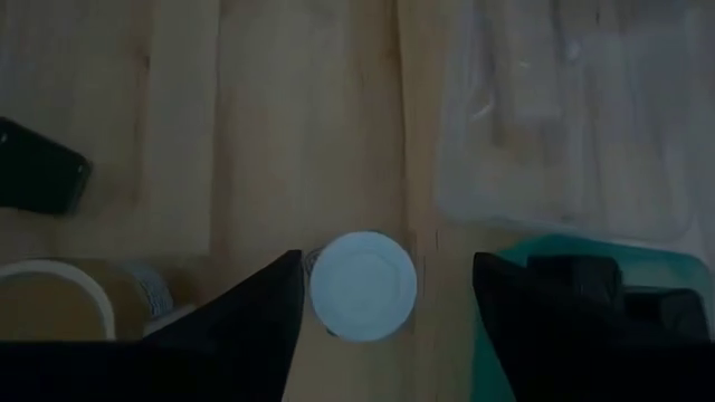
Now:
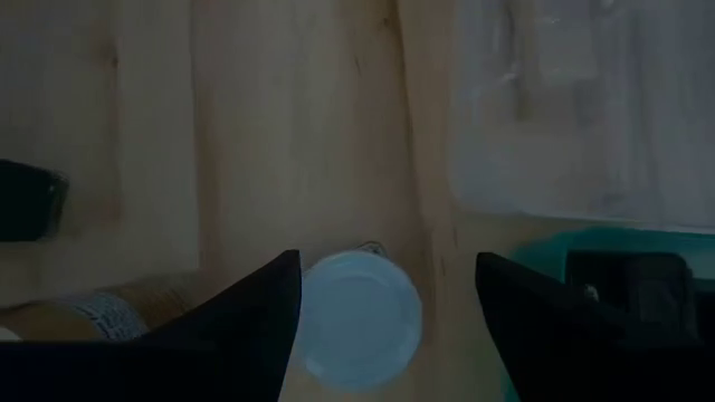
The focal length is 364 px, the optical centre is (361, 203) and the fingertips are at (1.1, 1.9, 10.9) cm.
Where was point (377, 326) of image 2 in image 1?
[380, 292]
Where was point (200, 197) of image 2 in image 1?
[214, 188]
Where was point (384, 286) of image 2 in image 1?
[386, 264]
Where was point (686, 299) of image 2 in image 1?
[616, 294]
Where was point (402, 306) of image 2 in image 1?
[400, 282]
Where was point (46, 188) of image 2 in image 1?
[76, 167]
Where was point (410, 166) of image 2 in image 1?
[402, 176]
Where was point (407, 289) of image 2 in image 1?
[406, 267]
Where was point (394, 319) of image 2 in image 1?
[395, 288]
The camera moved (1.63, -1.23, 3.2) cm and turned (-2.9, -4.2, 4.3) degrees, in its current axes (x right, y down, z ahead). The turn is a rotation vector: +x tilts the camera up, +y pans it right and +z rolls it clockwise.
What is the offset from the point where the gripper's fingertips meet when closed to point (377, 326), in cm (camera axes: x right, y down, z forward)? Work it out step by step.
Match in image 1: (380, 292)
Lens distortion: small
With the camera's turn undone = (380, 292) rotated by (2.9, 4.2, -4.3) degrees = (412, 271)
Disparity in y = 271 − 326 = -55 px
Pixels from centre = 271 − 203 = 68 px
Depth = (focal length × move down − pixels from centre × move ahead) / disparity = (364 × (-1.23) − 68 × 3.2) / (-55) = (-447.72 − 217.6) / (-55) = -665.32 / (-55) = 12.1 cm
Right of the camera = (x − centre x) × depth / focal length = (377 − 361) × 12.1 / 364 = 0.5 cm
Down from the camera = (y − centre y) × depth / focal length = (326 − 203) × 12.1 / 364 = 4.1 cm
From the fingertips = (right, down, depth) − fingertips = (0.5, 4.1, 12.1) − (1.1, 1.9, 10.9) = (-0.6, 2.2, 1.2) cm
Would closing now pinch that exact spot? no
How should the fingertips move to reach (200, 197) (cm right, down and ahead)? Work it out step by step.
Match in image 1: (214, 188)
Lens distortion: small
With the camera's turn undone = (214, 188) rotated by (2.9, 4.2, -4.3) degrees = (242, 180)
Disparity in x = 242 − 200 = 42 px
Pixels from centre = 242 − 361 = -119 px
Depth = (focal length × move right − pixels from centre × move ahead) / disparity = (364 × 1.63 − (-119) × 3.2) / 42 = (593.32 − (-380.8)) / 42 = 974.12 / 42 = 23.2 cm
Right of the camera = (x − centre x) × depth / focal length = (200 − 361) × 23.2 / 364 = -10.3 cm
Down from the camera = (y − centre y) × depth / focal length = (197 − 203) × 23.2 / 364 = -0.4 cm
From the fingertips = (right, down, depth) − fingertips = (-10.3, -0.4, 23.2) − (1.1, 1.9, 10.9) = (-11.4, -2.3, 12.3) cm
Would closing now pinch that exact spot? no
